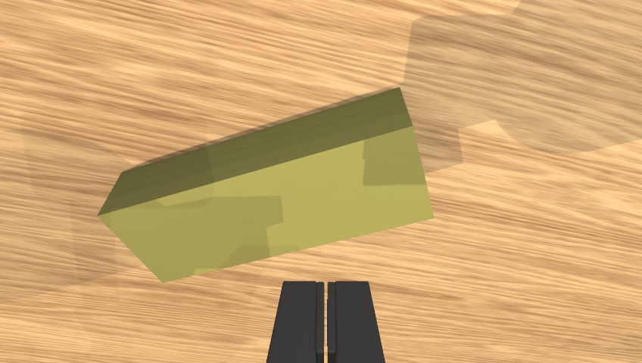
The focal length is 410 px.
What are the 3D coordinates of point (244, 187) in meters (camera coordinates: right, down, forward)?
(-0.024, 0.002, 0.128)

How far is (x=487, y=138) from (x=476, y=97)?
0.018 m

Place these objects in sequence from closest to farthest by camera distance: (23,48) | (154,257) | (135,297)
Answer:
(23,48) < (154,257) < (135,297)

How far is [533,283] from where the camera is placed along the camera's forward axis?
20.1 centimetres

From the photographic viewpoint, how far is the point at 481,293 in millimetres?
205

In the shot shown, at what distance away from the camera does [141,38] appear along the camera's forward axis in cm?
12.1

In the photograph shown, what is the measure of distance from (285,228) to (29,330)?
17.7 cm

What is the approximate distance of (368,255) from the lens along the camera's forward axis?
0.609ft

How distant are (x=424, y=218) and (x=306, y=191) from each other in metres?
0.041

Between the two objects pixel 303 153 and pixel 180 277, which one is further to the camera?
pixel 180 277

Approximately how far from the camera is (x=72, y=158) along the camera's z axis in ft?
0.486

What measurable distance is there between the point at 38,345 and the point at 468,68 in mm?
260

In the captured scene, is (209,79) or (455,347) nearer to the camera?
(209,79)

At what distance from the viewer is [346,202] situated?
5.22 inches

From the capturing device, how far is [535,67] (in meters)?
0.128

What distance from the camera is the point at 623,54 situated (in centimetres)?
12.6

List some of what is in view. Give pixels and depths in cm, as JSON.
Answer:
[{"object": "block", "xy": [274, 190], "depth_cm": 12.9}]

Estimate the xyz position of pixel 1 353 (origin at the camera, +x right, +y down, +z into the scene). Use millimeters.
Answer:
(-182, 98, 236)
